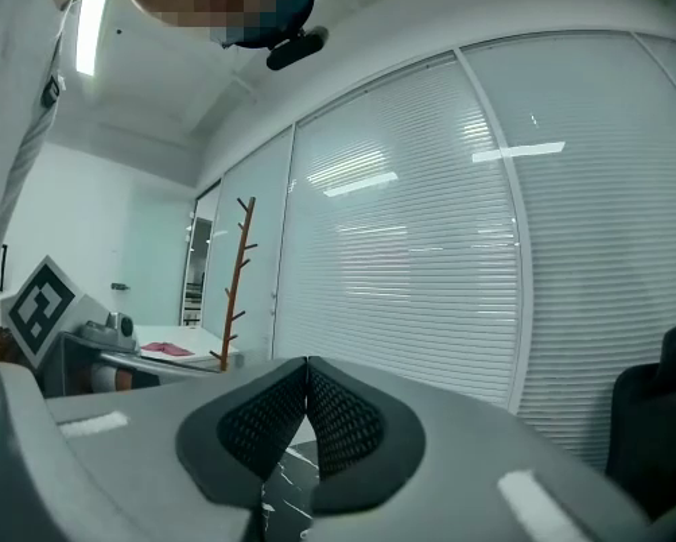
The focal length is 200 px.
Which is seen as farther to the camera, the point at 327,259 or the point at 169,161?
the point at 169,161

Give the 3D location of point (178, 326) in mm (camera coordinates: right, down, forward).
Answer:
(-1615, 597, 1685)

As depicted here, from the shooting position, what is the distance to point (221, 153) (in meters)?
2.269

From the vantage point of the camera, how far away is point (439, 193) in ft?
2.457

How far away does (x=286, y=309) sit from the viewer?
113.4cm

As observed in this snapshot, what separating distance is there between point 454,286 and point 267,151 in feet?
5.742

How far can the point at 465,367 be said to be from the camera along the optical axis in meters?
0.622

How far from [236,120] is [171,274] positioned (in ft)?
8.222

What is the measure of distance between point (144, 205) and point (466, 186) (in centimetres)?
369.3

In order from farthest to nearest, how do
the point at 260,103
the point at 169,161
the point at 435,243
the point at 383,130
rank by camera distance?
the point at 169,161 → the point at 260,103 → the point at 383,130 → the point at 435,243

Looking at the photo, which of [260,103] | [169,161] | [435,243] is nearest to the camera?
[435,243]

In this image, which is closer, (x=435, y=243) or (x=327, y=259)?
(x=435, y=243)

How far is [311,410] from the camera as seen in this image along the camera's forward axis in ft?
0.314

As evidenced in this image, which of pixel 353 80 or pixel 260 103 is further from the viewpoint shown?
pixel 260 103

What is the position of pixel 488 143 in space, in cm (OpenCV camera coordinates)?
(61.2, -49.3, 64.1)

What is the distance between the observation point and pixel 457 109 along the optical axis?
0.710m

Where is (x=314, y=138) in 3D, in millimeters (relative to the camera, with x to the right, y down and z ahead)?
(-143, -901, 1219)

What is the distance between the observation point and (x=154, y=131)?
6.652 feet

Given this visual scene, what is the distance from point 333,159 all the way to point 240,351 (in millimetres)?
1460

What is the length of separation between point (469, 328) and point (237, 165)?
7.921 feet

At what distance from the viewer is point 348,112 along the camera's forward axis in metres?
1.074

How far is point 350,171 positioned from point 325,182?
16.9 cm

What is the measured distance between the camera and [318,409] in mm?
91
